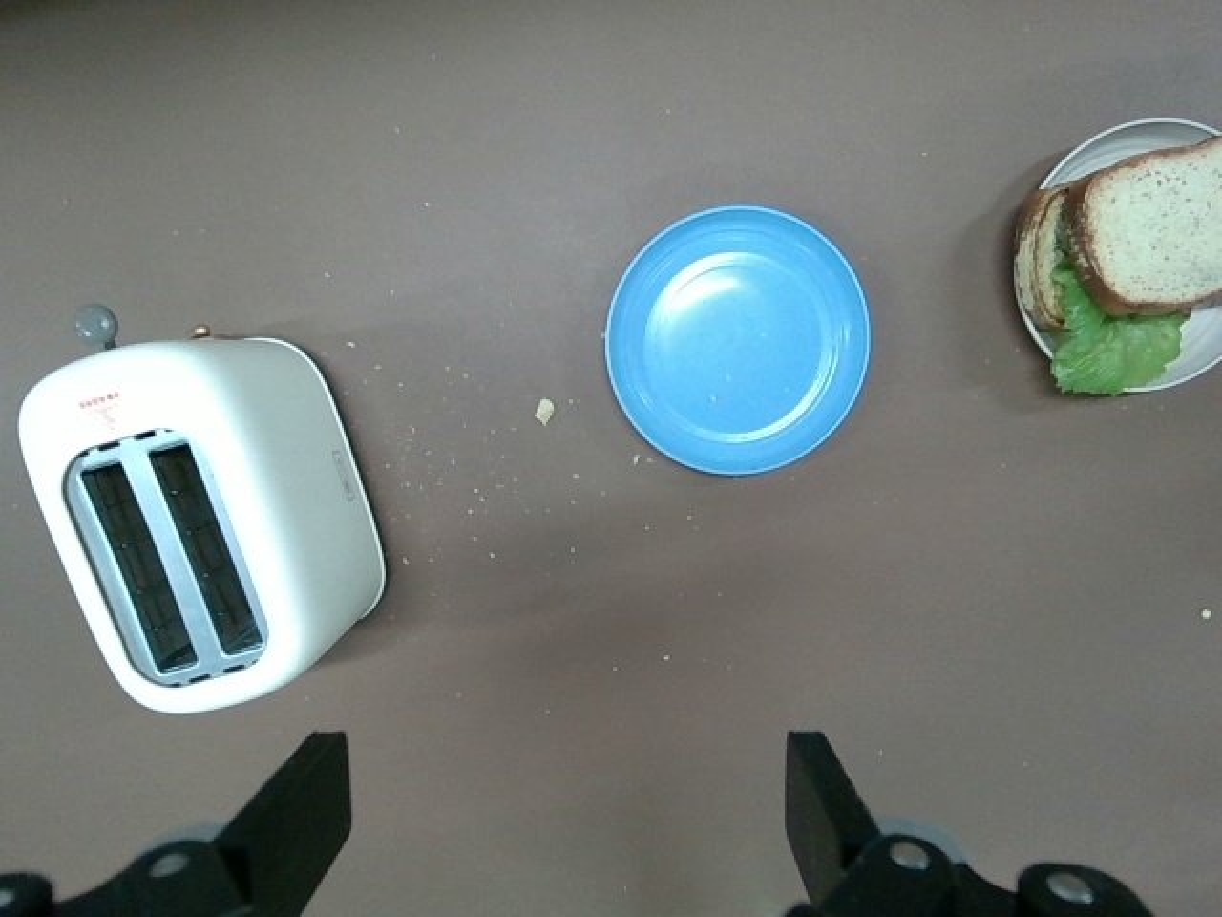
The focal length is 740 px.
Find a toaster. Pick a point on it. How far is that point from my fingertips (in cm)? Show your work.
Where the fingertips would meet: at (571, 746), depth ≈ 16.4 cm
Toaster: at (193, 467), depth ≈ 45.2 cm
Ahead = object depth − fingertip depth = 45.2 − 16.4 = 28.8 cm
Right of the fingertips ≈ -25.0 cm
Down from the fingertips ≈ -6.2 cm
Total distance = √(ahead² + right² + down²) = √(28.8² + (-25.0)² + (-6.2)²) = 38.6 cm
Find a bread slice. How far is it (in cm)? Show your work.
Pixel: (1142, 218)
Opposite edges: (1142, 155), (1142, 312)
Span in pixels = 312 − 155 = 157 px
True span ≈ 10.7 cm
Depth = focal length × true span ÷ span in pixels = 740 × 10.7 ÷ 157 = 50.4 cm
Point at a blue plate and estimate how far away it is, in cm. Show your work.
Pixel: (739, 319)
Opposite edges: (643, 435), (833, 245)
Span in pixels = √((833 − 643)² + (435 − 245)²) = 269 px
True span ≈ 19.9 cm
Depth = focal length × true span ÷ span in pixels = 740 × 19.9 ÷ 269 = 54.7 cm
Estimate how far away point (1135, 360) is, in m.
0.54
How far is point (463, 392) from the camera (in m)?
0.58
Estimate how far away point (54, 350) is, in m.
0.57
